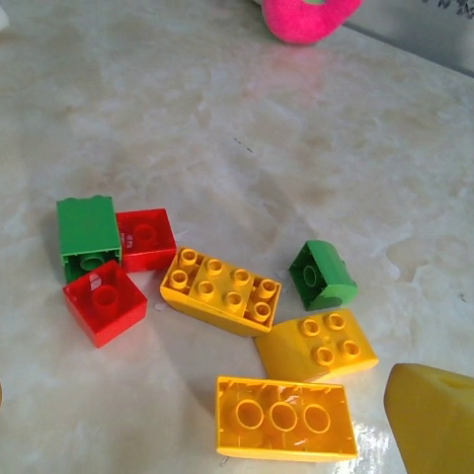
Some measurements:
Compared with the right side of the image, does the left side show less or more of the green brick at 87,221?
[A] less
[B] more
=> B
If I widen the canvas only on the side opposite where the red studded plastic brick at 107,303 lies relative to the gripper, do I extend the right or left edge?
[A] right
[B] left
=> A
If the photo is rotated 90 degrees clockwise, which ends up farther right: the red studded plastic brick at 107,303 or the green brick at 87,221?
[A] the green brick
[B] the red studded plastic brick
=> A
